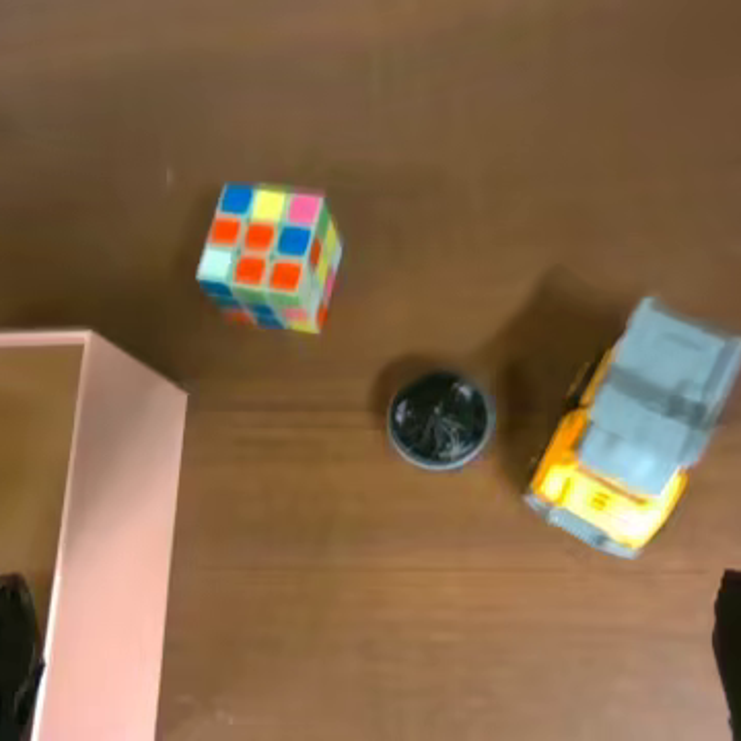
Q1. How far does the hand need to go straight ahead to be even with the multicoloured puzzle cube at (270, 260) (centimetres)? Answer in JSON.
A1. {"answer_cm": 25.9}

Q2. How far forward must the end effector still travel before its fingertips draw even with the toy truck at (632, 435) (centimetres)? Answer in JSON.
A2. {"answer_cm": 16.0}

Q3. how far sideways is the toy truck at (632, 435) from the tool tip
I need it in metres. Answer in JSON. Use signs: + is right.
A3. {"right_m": 0.109}

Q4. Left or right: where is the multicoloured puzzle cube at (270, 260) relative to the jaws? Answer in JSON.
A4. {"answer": "left"}

